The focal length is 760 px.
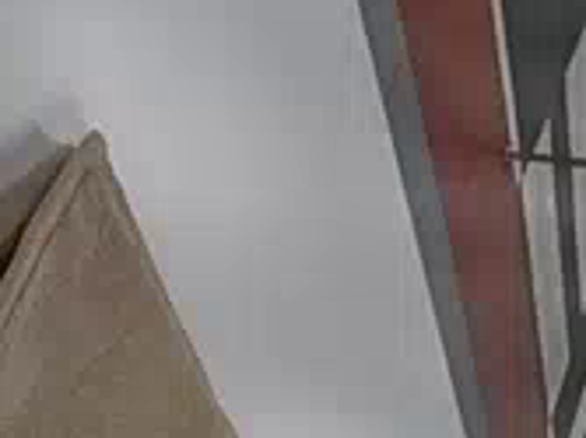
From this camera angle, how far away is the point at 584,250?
5.57 metres

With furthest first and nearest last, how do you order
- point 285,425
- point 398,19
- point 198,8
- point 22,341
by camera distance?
point 398,19, point 285,425, point 198,8, point 22,341

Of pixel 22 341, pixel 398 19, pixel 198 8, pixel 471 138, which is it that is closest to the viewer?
pixel 22 341

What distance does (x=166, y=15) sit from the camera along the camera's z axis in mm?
370

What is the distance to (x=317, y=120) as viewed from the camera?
50.4 cm

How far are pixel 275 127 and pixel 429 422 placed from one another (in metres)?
0.42

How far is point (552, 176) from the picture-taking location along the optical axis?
457.6 centimetres

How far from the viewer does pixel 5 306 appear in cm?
29.4

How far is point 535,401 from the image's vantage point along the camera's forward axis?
5057mm

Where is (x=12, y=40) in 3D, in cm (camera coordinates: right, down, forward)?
(-11.5, -7.3, 29.9)

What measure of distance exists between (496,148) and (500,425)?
66.59 inches

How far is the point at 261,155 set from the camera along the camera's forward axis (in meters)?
0.46

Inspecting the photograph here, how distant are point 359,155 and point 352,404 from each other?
20.2 cm

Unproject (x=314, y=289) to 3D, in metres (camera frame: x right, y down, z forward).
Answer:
(0.013, 0.048, 0.537)

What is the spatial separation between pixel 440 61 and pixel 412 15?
1.130 feet

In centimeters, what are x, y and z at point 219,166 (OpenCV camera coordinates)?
(-4.2, -3.0, 42.5)

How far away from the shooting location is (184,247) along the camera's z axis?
16.22 inches

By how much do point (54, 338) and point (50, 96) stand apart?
0.349ft

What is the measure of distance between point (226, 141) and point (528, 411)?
4908mm

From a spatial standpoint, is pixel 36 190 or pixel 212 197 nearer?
pixel 36 190

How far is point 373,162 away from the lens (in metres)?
0.58

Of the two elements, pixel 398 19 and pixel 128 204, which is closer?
pixel 128 204

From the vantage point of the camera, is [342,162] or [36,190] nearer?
[36,190]
